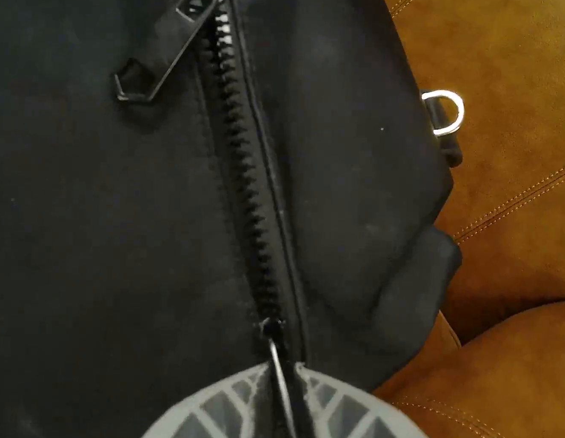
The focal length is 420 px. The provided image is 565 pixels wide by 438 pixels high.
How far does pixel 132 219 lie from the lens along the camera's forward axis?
0.395 feet

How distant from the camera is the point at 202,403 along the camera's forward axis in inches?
3.58

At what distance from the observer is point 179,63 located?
0.12 m

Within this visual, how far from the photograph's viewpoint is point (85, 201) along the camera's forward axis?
0.387 ft

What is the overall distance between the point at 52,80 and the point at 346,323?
12.0cm

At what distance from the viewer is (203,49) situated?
0.399 ft

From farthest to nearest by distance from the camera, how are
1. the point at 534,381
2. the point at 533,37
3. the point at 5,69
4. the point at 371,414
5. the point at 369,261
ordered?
1. the point at 533,37
2. the point at 534,381
3. the point at 369,261
4. the point at 5,69
5. the point at 371,414

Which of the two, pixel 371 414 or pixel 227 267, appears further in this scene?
pixel 227 267

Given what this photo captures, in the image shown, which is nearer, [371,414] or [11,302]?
[371,414]

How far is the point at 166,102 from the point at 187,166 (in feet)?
0.06

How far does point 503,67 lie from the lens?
44.0 cm

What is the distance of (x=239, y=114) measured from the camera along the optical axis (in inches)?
4.87

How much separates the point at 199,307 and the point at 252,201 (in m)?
0.04

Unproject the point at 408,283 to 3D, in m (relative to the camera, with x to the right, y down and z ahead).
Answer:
(0.050, 0.025, 0.161)

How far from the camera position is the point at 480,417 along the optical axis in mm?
274

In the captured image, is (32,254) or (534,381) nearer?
(32,254)

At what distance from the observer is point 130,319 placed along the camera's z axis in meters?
0.12

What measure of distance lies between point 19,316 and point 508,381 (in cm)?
33.8

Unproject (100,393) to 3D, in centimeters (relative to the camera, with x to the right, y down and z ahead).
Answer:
(-5.8, 5.4, 12.2)

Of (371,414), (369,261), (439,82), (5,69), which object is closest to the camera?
(371,414)

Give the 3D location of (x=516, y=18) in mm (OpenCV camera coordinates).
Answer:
(254, -223, 432)

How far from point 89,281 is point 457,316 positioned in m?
0.48

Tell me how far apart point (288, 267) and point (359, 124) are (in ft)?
0.20
